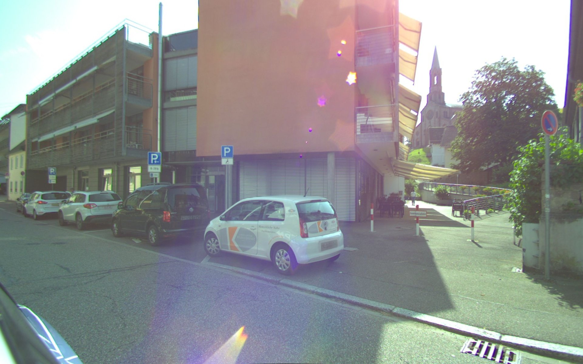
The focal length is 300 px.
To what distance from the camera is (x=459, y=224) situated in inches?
563

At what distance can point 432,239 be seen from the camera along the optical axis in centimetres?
959

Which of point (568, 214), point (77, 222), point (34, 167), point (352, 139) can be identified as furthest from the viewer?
point (34, 167)

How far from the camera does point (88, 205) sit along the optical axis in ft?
40.4

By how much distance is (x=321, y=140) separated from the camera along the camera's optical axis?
12.0m

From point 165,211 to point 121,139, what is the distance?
10.4 metres

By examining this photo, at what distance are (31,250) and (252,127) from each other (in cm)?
838

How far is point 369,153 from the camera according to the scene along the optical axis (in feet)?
48.5

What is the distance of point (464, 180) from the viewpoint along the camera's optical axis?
4494 centimetres

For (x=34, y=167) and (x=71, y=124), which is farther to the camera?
(x=34, y=167)

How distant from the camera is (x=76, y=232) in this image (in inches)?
474

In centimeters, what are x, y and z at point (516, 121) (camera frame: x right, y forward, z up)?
(2651, 3492, 663)

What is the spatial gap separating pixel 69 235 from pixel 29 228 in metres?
3.55

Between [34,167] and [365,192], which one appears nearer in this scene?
[365,192]

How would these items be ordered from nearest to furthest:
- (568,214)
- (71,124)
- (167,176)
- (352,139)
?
(568,214), (352,139), (167,176), (71,124)

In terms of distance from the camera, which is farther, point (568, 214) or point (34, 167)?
point (34, 167)

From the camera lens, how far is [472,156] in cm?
3663

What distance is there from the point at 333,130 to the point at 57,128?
76.8 feet

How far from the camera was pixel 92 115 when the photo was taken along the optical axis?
1939 cm

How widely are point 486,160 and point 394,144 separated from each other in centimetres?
3528

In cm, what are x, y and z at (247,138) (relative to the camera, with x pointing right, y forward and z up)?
(-174, 1320, 182)

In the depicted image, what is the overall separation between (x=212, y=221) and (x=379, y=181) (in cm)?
2195

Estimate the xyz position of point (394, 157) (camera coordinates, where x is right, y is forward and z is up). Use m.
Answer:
(5.81, 16.32, 1.23)
